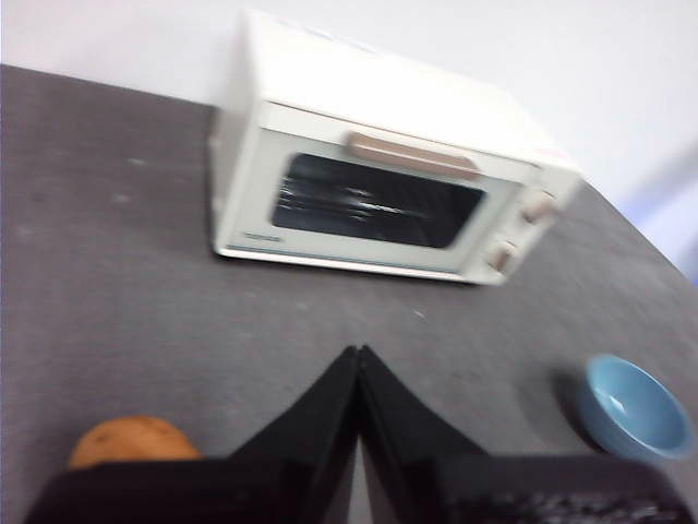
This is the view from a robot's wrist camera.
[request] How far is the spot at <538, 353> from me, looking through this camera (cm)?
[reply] about 61.0 cm
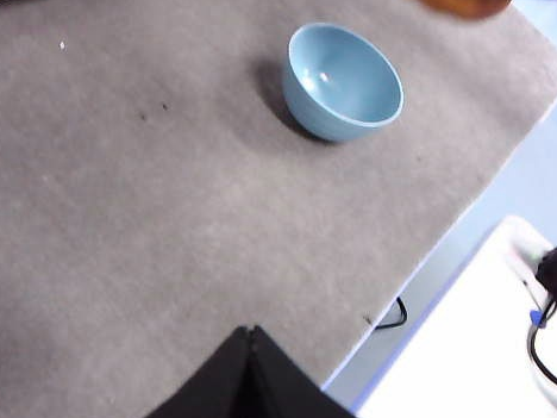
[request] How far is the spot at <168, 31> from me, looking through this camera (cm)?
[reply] about 51.5 cm
